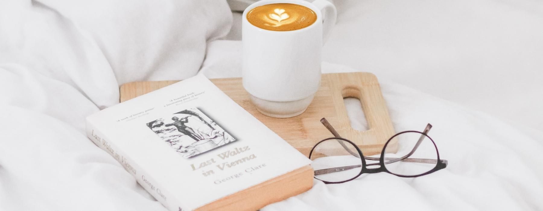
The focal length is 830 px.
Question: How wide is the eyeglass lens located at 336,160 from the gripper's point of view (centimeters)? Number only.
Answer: 5.1

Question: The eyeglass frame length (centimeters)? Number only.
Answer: 13.3

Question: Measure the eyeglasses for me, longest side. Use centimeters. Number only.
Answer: 13.6

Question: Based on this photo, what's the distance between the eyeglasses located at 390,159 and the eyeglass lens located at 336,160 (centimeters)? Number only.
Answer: 5.3

